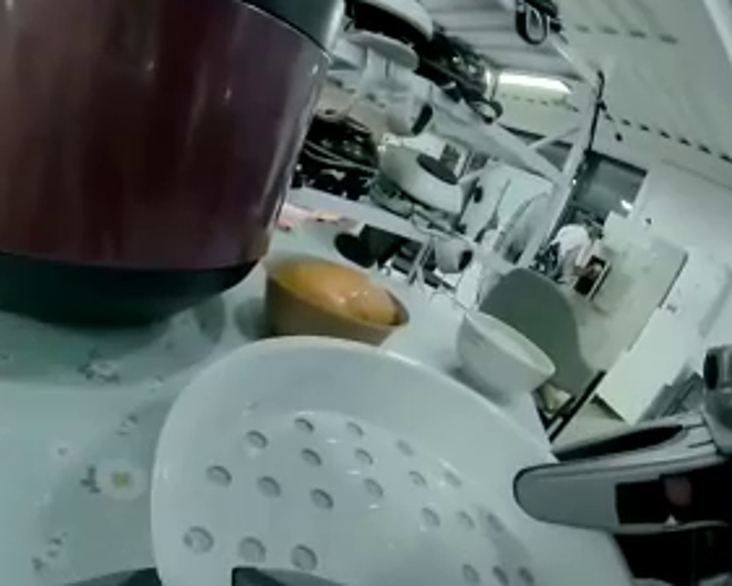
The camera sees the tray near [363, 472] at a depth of 183 millimeters.
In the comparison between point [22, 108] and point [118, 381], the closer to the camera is point [22, 108].
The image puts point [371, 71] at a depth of 1138 millimeters.
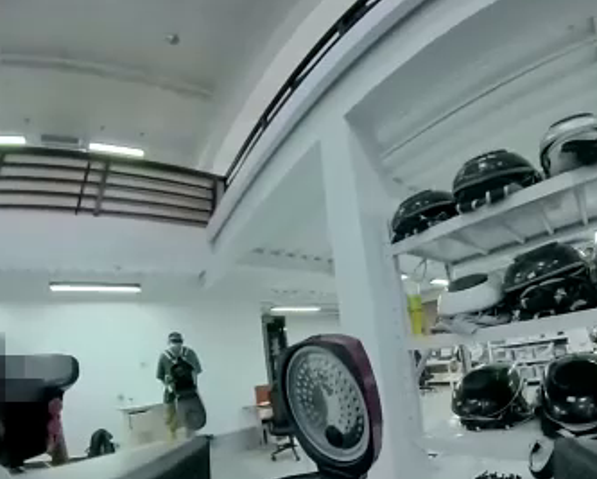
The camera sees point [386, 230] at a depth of 1239 millimeters.
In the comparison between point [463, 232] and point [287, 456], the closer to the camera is point [463, 232].
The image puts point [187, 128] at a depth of 5501 millimeters.
